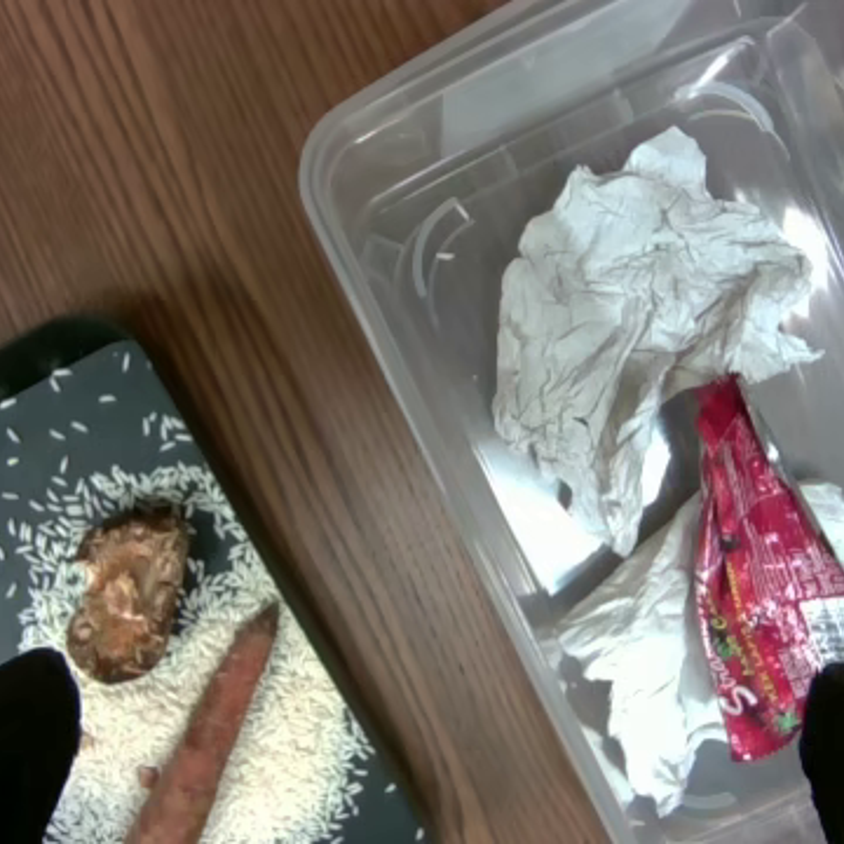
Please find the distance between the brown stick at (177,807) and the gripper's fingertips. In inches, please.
about 9.6 in
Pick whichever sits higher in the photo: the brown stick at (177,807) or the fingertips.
the fingertips
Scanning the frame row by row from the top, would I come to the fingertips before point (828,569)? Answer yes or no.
no
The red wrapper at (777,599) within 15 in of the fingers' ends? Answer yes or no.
yes
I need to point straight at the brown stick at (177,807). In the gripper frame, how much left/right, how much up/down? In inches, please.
left: 4.0 in, down: 7.3 in
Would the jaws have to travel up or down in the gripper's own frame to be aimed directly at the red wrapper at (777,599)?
down
